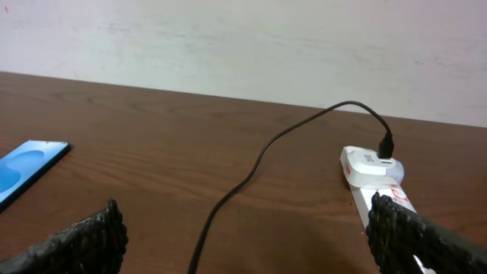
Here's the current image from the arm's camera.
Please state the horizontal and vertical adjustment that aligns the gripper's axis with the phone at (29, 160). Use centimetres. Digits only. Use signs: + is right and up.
[-31.2, -11.1]
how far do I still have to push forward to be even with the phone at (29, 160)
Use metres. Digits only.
0.236
